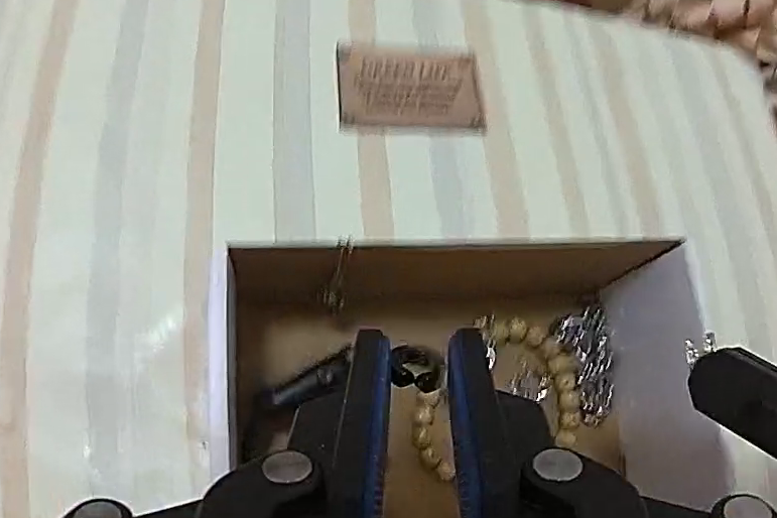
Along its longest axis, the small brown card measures 7.3 cm.
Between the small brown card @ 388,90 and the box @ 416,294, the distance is 11.1 cm.
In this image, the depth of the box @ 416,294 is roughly 24.8 cm.
